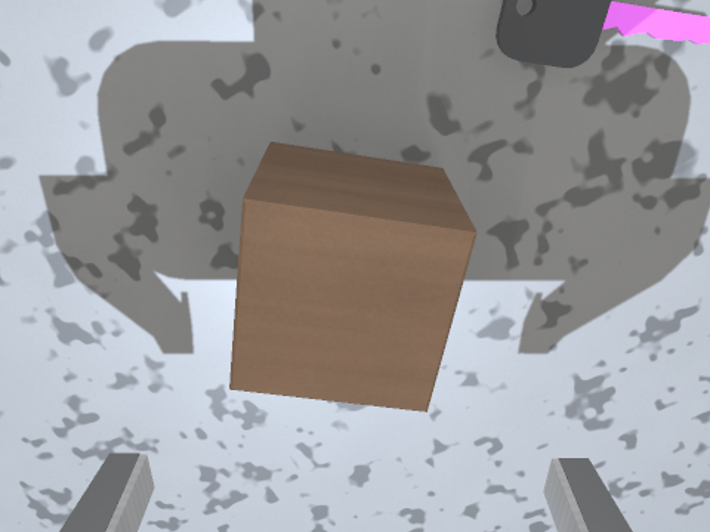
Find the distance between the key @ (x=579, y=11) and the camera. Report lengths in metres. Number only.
0.113
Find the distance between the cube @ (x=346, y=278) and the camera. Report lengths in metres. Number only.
0.098
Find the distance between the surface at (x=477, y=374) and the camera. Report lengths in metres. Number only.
0.156
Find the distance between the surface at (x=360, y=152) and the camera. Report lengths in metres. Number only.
0.128
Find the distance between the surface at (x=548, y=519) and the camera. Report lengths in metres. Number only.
0.183
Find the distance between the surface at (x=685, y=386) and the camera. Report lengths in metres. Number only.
0.159
